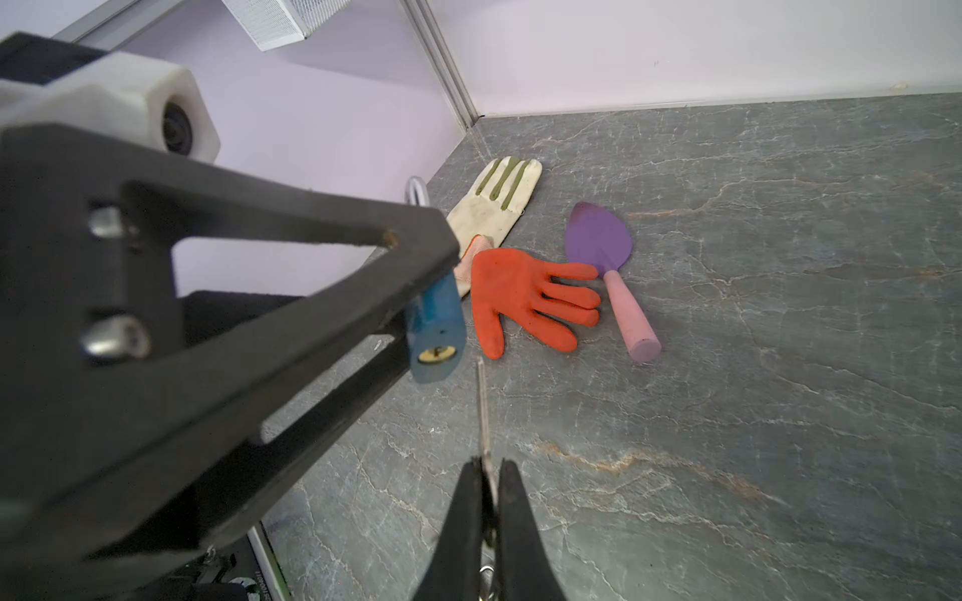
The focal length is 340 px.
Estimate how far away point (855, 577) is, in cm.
19.4
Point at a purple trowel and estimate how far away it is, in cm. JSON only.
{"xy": [596, 234], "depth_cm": 39.9}
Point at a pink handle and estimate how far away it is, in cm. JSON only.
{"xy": [639, 336], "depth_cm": 28.2}
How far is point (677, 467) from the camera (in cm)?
25.6
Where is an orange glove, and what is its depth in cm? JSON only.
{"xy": [509, 276], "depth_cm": 40.7}
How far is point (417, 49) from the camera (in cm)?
65.3
